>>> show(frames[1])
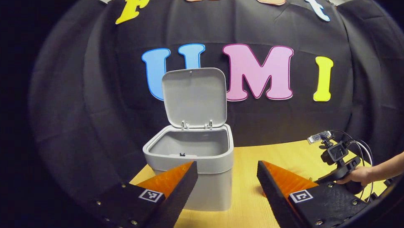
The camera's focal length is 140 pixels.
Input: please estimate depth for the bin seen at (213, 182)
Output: 260 millimetres.
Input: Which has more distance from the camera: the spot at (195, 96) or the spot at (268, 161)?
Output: Farther: the spot at (268, 161)
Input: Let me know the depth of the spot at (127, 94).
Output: Around 712 millimetres.
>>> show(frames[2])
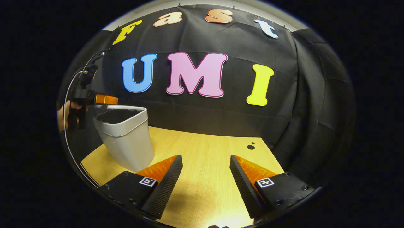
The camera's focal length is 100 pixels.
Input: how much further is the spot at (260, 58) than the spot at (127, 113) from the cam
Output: The spot at (260, 58) is farther by 66 millimetres.
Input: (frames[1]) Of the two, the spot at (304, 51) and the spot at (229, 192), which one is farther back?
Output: It's the spot at (304, 51).
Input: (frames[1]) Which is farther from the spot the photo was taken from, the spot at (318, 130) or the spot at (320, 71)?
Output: The spot at (318, 130) is farther.
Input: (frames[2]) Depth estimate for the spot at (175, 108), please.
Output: Around 599 millimetres.
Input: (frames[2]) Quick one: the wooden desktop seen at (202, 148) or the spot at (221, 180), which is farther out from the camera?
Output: That's the wooden desktop seen at (202, 148).
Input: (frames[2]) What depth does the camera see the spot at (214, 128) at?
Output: 662 millimetres or so.
